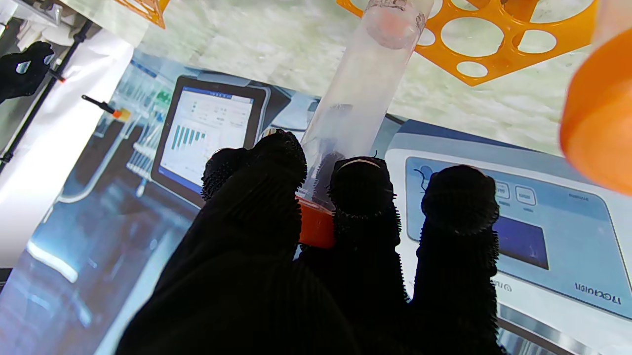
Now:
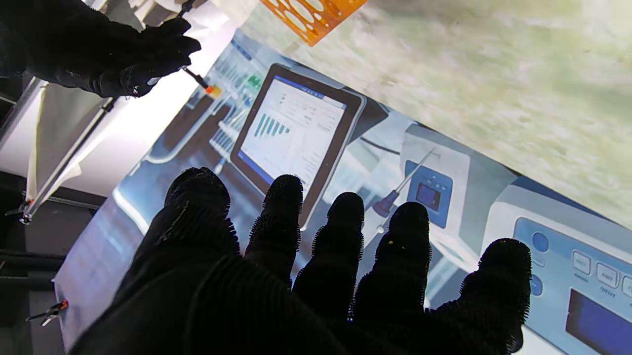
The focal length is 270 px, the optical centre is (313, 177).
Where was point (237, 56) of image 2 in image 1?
[140, 76]
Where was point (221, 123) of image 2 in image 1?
[136, 145]
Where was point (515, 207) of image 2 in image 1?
[404, 150]
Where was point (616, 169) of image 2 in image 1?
[417, 73]
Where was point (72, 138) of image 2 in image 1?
out of view
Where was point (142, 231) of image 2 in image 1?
[68, 278]
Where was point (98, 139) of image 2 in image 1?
[2, 195]
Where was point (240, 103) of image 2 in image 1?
[152, 120]
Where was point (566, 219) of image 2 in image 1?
[443, 148]
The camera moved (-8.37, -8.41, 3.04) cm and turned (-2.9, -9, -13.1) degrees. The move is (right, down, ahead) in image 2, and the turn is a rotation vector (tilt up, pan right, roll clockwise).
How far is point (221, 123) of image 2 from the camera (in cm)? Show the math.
In image 1: (136, 145)
Lens distortion: small
Without the rotation = (136, 145) rotated by (2.9, 9, 13.1) degrees = (202, 102)
Parallax in y = 102 − 123 = -21 px
Pixels from centre = 102 − 177 = -75 px
Depth = (focal length × move down − pixels from centre × move ahead) ÷ parallax = (270 × (-8.41) − (-75) × 3.04) ÷ (-21) = (-2270.7 − (-228)) ÷ (-21) = -2042.7 ÷ (-21) = 97.3 cm
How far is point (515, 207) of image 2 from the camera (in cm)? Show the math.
In image 1: (404, 150)
Lens distortion: small
Without the rotation = (404, 150) rotated by (2.9, 9, 13.1) degrees = (460, 162)
Parallax in x = 460 − 515 = -55 px
Pixels from centre = 460 − 313 = 147 px
Depth = (focal length × move right − pixels from centre × move ahead) ÷ parallax = (270 × (-8.37) − 147 × 3.04) ÷ (-55) = (-2259.9 − 446.88) ÷ (-55) = -2706.78 ÷ (-55) = 49.2 cm
